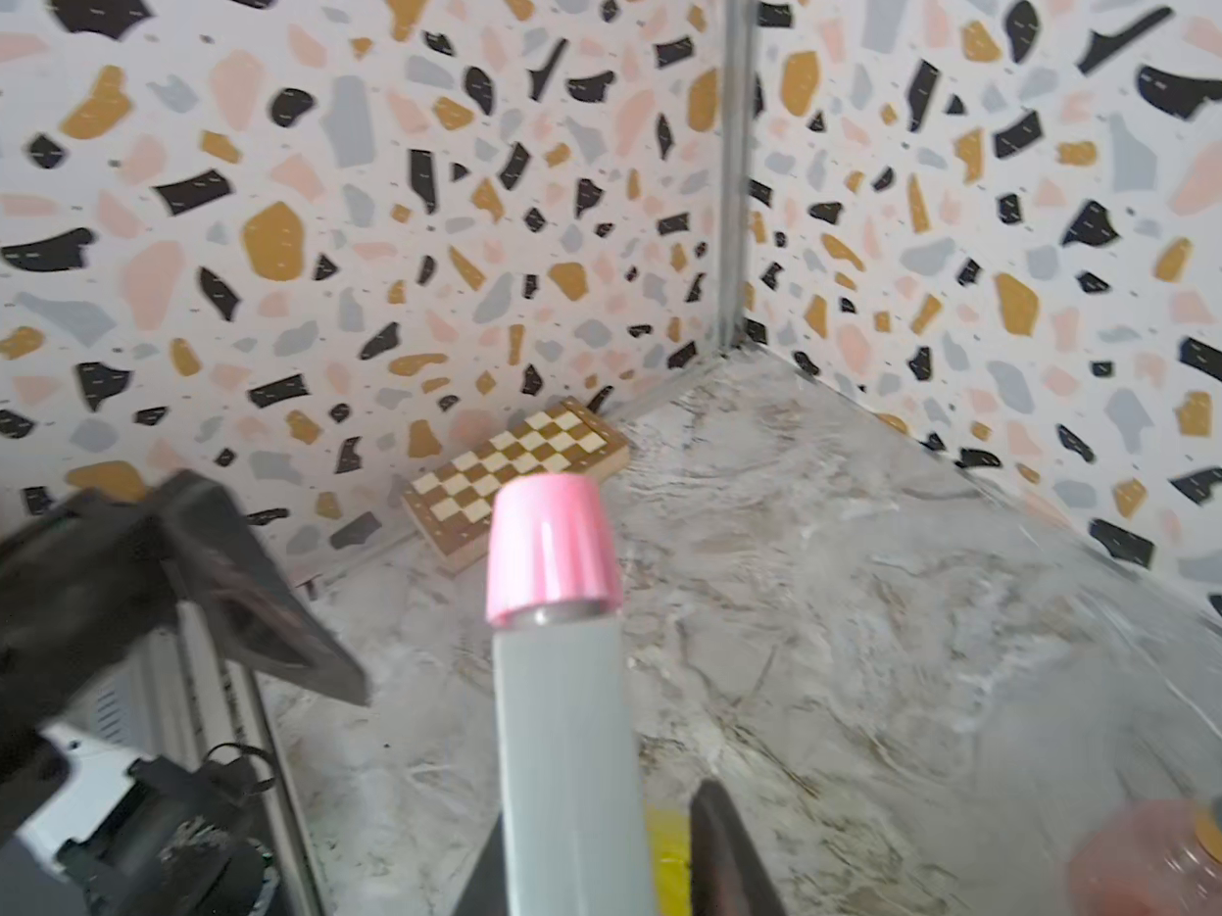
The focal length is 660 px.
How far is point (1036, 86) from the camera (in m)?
0.551
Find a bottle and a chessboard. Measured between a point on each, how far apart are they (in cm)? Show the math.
Bottle: at (1176, 869), depth ≈ 36.9 cm
Chessboard: at (562, 440), depth ≈ 78.1 cm
Gap in the image plane ≈ 44.1 cm
Depth gap = 78.1 − 36.9 = 41.2 cm
Distance = √(gap in the image plane² + depth gap²) = √(44.1² + 41.2²) = 60.4 cm
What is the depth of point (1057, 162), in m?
0.560
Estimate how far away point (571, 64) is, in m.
0.677
